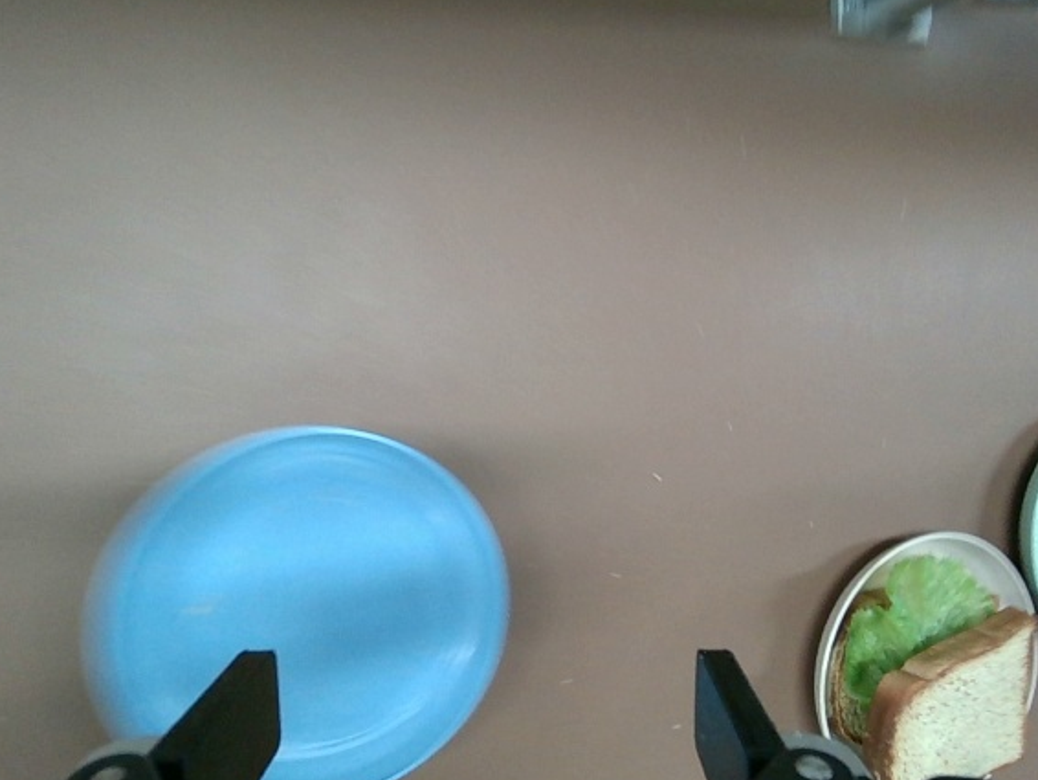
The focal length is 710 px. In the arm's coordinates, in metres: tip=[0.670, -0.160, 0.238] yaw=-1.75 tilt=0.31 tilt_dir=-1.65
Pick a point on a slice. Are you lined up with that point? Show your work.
Slice: pixel (945, 711)
Where the gripper would land: (383, 488)
Error right in the image ≈ 0.326 m
Error up in the image ≈ -0.149 m
Image right, in the arm's axes = (cos(yaw), sin(yaw)) = (cos(-1.75), sin(-1.75)) = (-0.178, -0.984)
Image up, in the arm's axes = (-sin(yaw), cos(yaw)) = (0.984, -0.178)
Move = error right × image right + error up × image up = 0.326 × (-0.178, -0.984) + (-0.149) × (0.984, -0.178) = (-0.205, -0.294) m
Target = tip + move = (0.670, -0.160) + (-0.205, -0.294) = (0.465, -0.454) m
Length of the move = √((-0.205)² + (-0.294)²) = 0.358 m
Lined up (within 0.02 m)? 0.358 ≥ 0.02, so no
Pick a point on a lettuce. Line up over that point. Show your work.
Lettuce: pixel (938, 601)
Where the gripper would land: (383, 488)
Error right in the image ≈ 0.367 m
Error up in the image ≈ -0.100 m
Image right, in the arm's axes = (cos(yaw), sin(yaw)) = (cos(-1.75), sin(-1.75)) = (-0.178, -0.984)
Image up, in the arm's axes = (-sin(yaw), cos(yaw)) = (0.984, -0.178)
Move = error right × image right + error up × image up = 0.367 × (-0.178, -0.984) + (-0.100) × (0.984, -0.178) = (-0.164, -0.343) m
Target = tip + move = (0.670, -0.160) + (-0.164, -0.343) = (0.506, -0.503) m
Length of the move = √((-0.164)² + (-0.343)²) = 0.380 m
Lined up already (within 0.02 m)? 0.380 ≥ 0.02, so no
